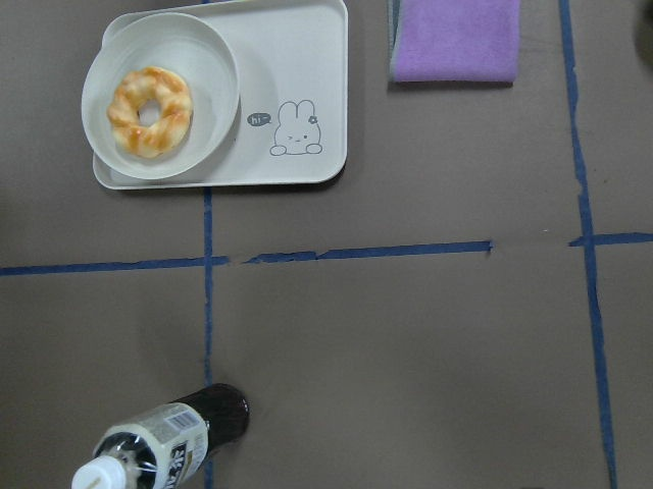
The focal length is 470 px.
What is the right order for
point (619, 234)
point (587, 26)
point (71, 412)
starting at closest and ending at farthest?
point (619, 234), point (587, 26), point (71, 412)

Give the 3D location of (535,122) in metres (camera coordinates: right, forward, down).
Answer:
(0.210, 0.478, -0.122)

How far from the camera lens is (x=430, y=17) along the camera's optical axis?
0.500 meters

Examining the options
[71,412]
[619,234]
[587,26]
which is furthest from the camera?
[71,412]

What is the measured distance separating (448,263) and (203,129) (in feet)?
1.024

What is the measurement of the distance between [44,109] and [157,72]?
185 millimetres

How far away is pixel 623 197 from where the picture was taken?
45.3 centimetres

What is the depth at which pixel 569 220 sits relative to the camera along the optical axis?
460 mm

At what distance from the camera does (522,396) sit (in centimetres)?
45.0

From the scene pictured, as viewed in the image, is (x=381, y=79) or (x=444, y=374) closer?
(x=444, y=374)

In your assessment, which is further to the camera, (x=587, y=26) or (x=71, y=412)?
(x=71, y=412)

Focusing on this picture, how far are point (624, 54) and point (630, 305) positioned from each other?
0.249m

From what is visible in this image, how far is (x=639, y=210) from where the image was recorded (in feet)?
1.472

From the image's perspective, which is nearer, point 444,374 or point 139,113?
point 444,374

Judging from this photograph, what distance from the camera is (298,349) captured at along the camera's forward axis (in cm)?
50.0

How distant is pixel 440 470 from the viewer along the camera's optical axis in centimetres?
45.8

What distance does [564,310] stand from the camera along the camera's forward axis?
0.452 m

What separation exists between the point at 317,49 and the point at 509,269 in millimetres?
318

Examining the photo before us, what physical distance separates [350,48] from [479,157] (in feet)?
0.618

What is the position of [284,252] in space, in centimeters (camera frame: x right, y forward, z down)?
(-4.8, 51.6, 1.0)

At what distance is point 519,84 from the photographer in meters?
0.485

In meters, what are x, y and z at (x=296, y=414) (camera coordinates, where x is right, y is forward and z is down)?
(-0.033, 0.492, 0.179)

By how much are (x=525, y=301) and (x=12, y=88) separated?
67.9 cm
